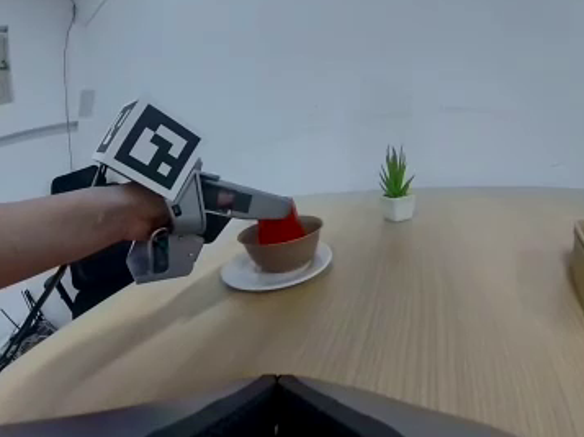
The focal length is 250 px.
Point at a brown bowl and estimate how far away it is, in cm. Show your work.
Position in the image: (290, 256)
Edges: (249, 252), (317, 238)
Size in the image = √((317 − 249)² + (252 − 238)²) = 69 px
Real size ≈ 8.7 cm
Distance from the camera = focal length × real size / size in the image = 250 × 8.7 / 69 = 31.5 cm
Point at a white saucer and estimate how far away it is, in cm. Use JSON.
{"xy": [239, 274], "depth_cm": 33.3}
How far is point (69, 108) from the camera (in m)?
1.169
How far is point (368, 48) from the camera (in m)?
0.584
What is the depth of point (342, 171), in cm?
78.8
